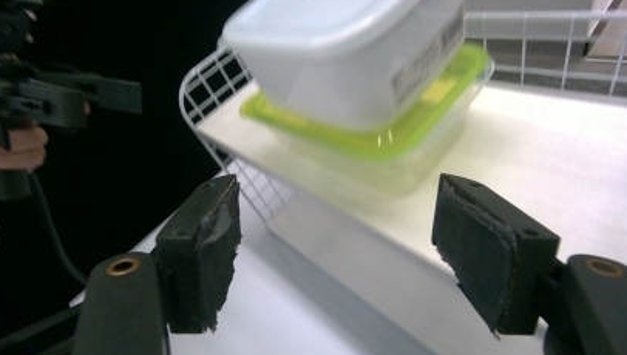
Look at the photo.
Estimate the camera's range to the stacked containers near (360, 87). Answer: 16.7 centimetres
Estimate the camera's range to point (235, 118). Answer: 35.9 centimetres
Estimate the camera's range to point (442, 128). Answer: 19.8 centimetres
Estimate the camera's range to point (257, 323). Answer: 41.4 centimetres
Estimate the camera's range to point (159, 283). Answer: 6.5 centimetres
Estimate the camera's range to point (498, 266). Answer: 7.3 centimetres
